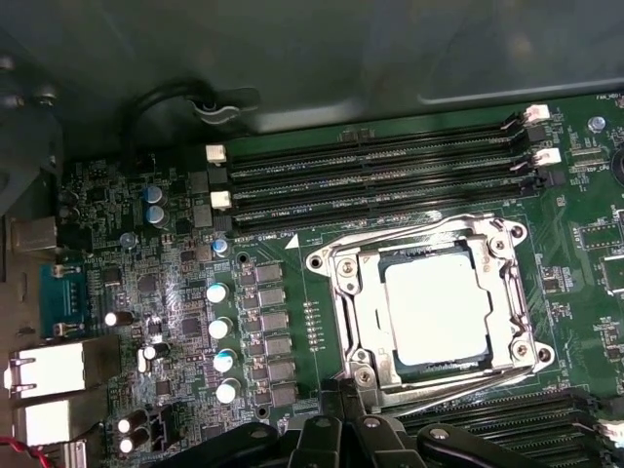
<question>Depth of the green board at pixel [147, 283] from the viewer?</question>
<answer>About 16.9 cm.</answer>
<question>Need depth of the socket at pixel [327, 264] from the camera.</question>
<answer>About 17.2 cm.</answer>
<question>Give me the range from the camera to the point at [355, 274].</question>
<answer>About 16.8 cm.</answer>
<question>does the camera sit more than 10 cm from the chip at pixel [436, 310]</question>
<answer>Yes.</answer>
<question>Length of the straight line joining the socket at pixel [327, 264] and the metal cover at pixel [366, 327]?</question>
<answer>About 3.2 cm.</answer>
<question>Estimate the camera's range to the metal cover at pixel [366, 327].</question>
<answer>About 16.5 cm.</answer>
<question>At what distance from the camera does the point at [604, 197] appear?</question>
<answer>About 18.2 cm.</answer>
